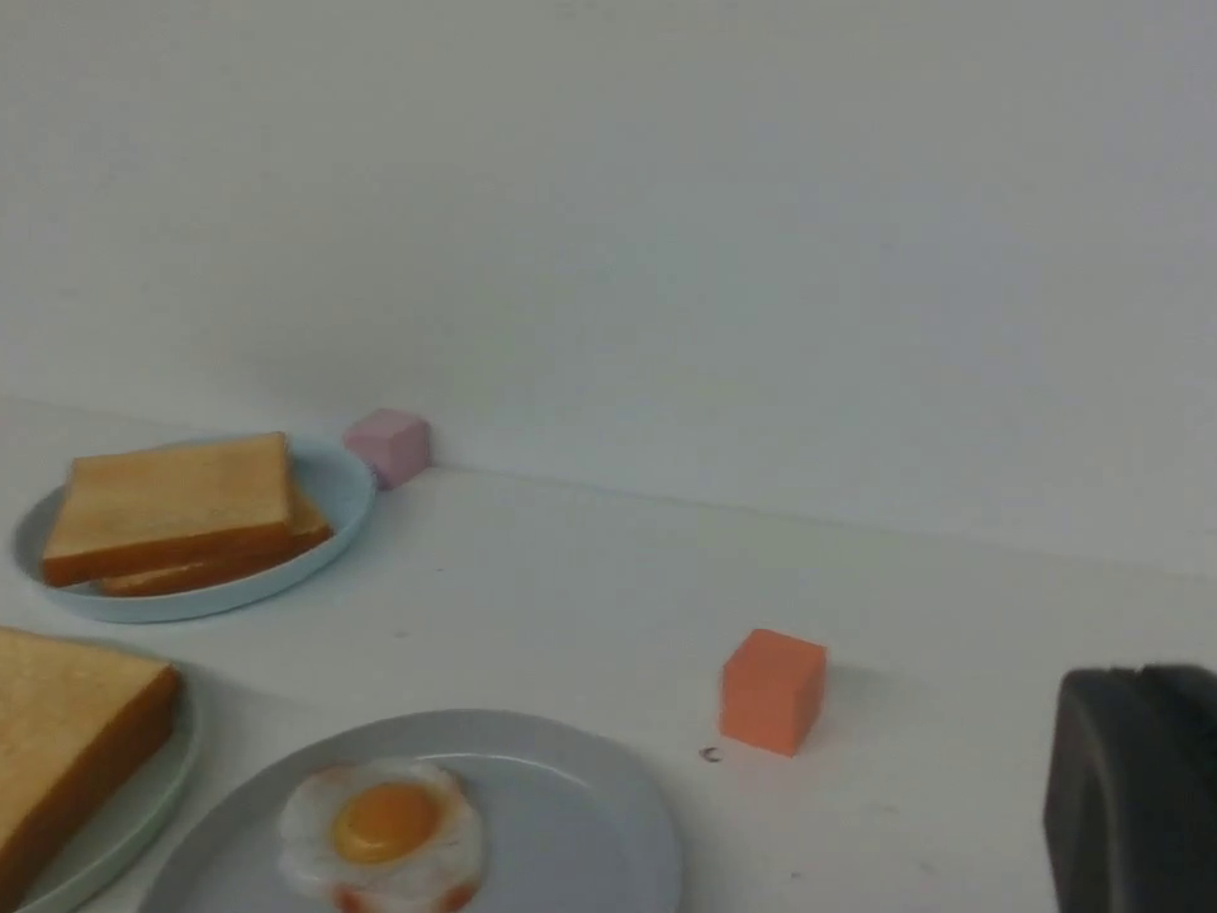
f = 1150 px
the orange cube, width
Round it.
=> 2 in
Hey, which is nearer the camera, the toast slice at x=175, y=505 or the fried egg?
=> the fried egg
Please tell me the depth of the orange cube as seen from the camera. Round it.
=> 19 in
